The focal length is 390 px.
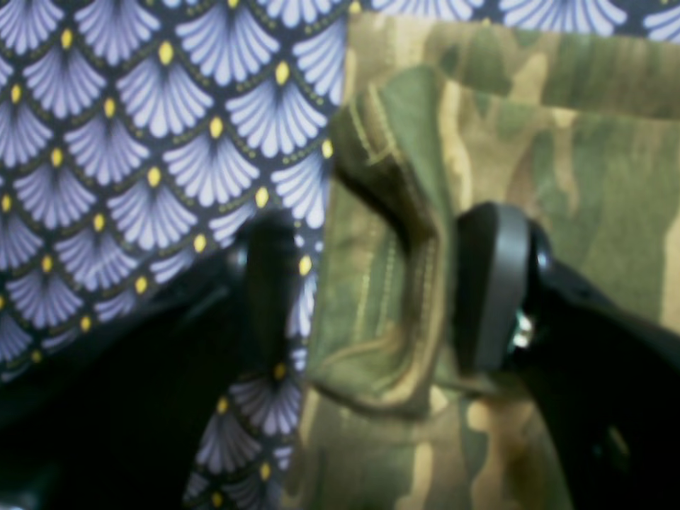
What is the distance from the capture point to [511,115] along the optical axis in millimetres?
106

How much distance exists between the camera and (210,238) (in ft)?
0.459

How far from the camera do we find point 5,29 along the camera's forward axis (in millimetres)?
145

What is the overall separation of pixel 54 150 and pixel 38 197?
19 millimetres

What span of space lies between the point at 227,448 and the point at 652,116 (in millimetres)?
179

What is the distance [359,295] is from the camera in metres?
0.126

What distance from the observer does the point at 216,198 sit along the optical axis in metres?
0.137

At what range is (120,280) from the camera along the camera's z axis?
15.0 cm

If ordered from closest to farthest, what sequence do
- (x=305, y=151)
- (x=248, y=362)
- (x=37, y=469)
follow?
1. (x=37, y=469)
2. (x=248, y=362)
3. (x=305, y=151)

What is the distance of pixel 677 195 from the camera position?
9.9 cm

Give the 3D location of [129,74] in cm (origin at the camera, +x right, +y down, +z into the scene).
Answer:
(-6.9, -6.0, 13.5)

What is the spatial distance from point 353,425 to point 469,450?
1.57 inches

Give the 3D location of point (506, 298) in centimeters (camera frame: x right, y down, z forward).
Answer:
(3.6, 0.9, 7.9)

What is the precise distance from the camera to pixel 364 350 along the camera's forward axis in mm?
121

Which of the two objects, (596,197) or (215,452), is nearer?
(596,197)

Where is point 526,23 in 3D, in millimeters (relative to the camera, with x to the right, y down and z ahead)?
(53, -66, 105)

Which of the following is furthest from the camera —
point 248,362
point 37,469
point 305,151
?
point 305,151

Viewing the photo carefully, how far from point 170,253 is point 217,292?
71 mm

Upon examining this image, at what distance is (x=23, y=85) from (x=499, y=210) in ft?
0.550

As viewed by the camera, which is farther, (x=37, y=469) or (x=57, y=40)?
(x=57, y=40)

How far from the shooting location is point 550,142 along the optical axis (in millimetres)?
105

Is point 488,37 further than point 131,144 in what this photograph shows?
No
